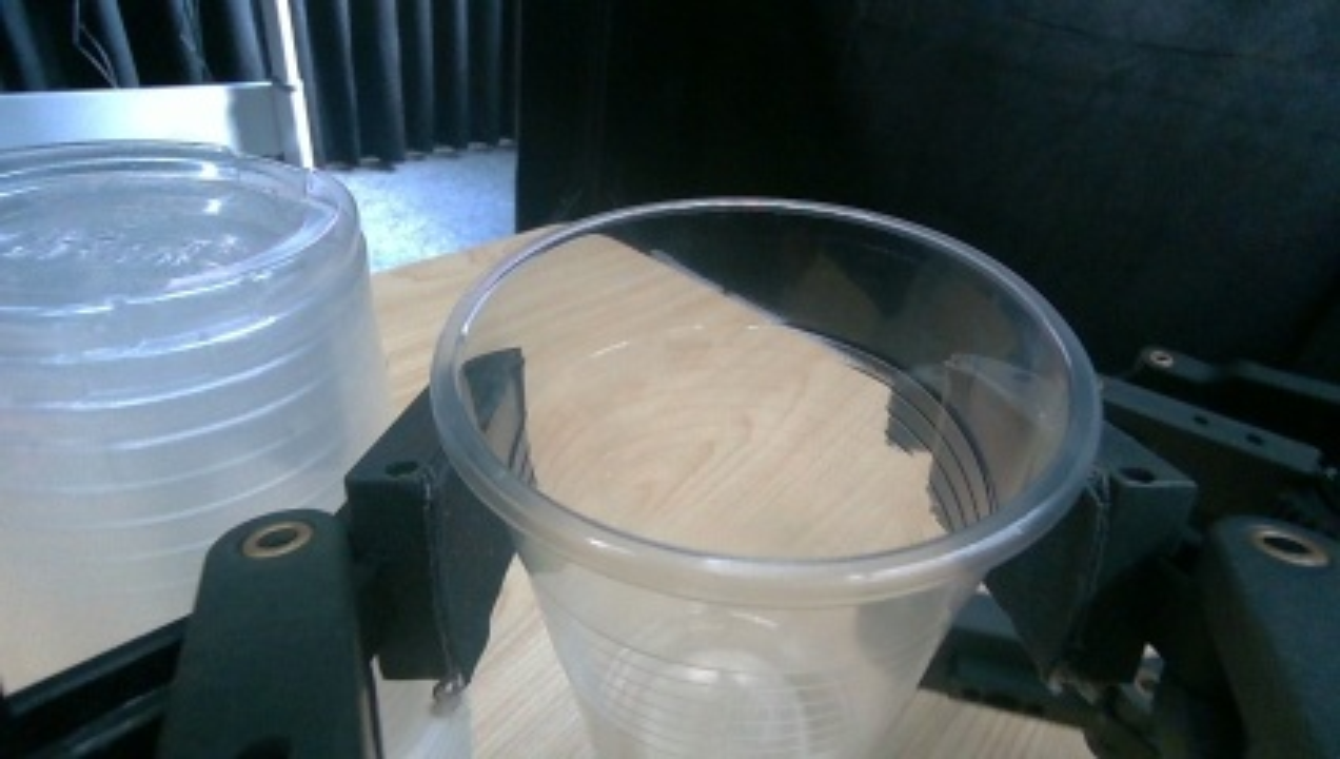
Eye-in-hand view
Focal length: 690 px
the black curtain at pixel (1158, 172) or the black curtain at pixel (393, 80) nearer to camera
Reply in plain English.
the black curtain at pixel (1158, 172)

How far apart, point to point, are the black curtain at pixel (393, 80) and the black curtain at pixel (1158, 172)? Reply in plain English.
Looks like 2008 mm.

